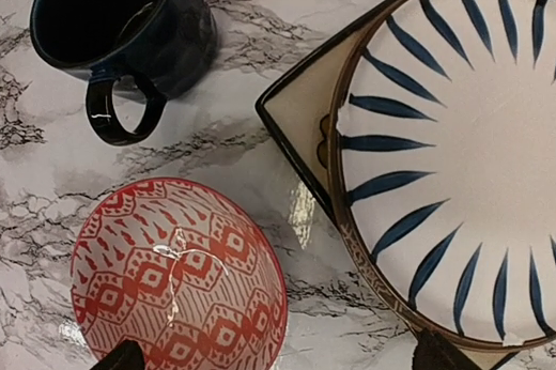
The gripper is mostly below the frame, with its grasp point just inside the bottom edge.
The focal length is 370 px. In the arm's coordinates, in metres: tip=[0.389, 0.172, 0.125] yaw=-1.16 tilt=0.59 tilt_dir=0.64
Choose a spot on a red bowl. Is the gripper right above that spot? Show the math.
Red bowl: at (181, 290)
Spot straight below the gripper: (303, 286)
Offset right in the picture ≈ -0.073 m
Offset up in the picture ≈ -0.003 m
Picture right, in the arm's axes = (cos(yaw), sin(yaw)) = (cos(-1.16), sin(-1.16)) = (0.399, -0.917)
Picture up, in the arm's axes = (-sin(yaw), cos(yaw)) = (0.917, 0.399)
Move = offset right * picture right + offset up * picture up = -0.073 * (0.399, -0.917) + (-0.003) * (0.917, 0.399) = (-0.032, 0.066) m
Goal = tip + move = (0.389, 0.172) + (-0.032, 0.066) = (0.357, 0.238) m
Distance to move = sqrt((-0.032)^2 + 0.066^2) = 0.073 m
Lined up (within 0.02 m)? 0.073 >= 0.02, so no
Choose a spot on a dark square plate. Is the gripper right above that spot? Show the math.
Dark square plate: at (296, 114)
Spot straight below the gripper: (303, 286)
Offset right in the picture ≈ -0.002 m
Offset up in the picture ≈ 0.097 m
Picture right, in the arm's axes = (cos(yaw), sin(yaw)) = (cos(-1.16), sin(-1.16)) = (0.399, -0.917)
Picture up, in the arm's axes = (-sin(yaw), cos(yaw)) = (0.917, 0.399)
Move = offset right * picture right + offset up * picture up = -0.002 * (0.399, -0.917) + 0.097 * (0.917, 0.399) = (0.088, 0.041) m
Goal = tip + move = (0.389, 0.172) + (0.088, 0.041) = (0.477, 0.213) m
Distance to move = sqrt(0.088^2 + 0.041^2) = 0.097 m
Lined up (within 0.02 m)? 0.097 >= 0.02, so no
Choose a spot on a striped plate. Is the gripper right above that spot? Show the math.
Striped plate: at (484, 155)
Spot straight below the gripper: (303, 286)
Offset right in the picture ≈ 0.099 m
Offset up in the picture ≈ 0.070 m
Picture right, in the arm's axes = (cos(yaw), sin(yaw)) = (cos(-1.16), sin(-1.16)) = (0.399, -0.917)
Picture up, in the arm's axes = (-sin(yaw), cos(yaw)) = (0.917, 0.399)
Move = offset right * picture right + offset up * picture up = 0.099 * (0.399, -0.917) + 0.070 * (0.917, 0.399) = (0.104, -0.063) m
Goal = tip + move = (0.389, 0.172) + (0.104, -0.063) = (0.493, 0.109) m
Distance to move = sqrt(0.104^2 + (-0.063)^2) = 0.122 m
Lined up (within 0.02 m)? 0.122 >= 0.02, so no
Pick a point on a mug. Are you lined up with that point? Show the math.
Mug: at (116, 12)
Spot straight below the gripper: (303, 286)
Offset right in the picture ≈ -0.119 m
Offset up in the picture ≈ 0.175 m
Picture right, in the arm's axes = (cos(yaw), sin(yaw)) = (cos(-1.16), sin(-1.16)) = (0.399, -0.917)
Picture up, in the arm's axes = (-sin(yaw), cos(yaw)) = (0.917, 0.399)
Move = offset right * picture right + offset up * picture up = -0.119 * (0.399, -0.917) + 0.175 * (0.917, 0.399) = (0.113, 0.179) m
Goal = tip + move = (0.389, 0.172) + (0.113, 0.179) = (0.502, 0.351) m
Distance to move = sqrt(0.113^2 + 0.179^2) = 0.212 m
Lined up (within 0.02 m)? 0.212 >= 0.02, so no
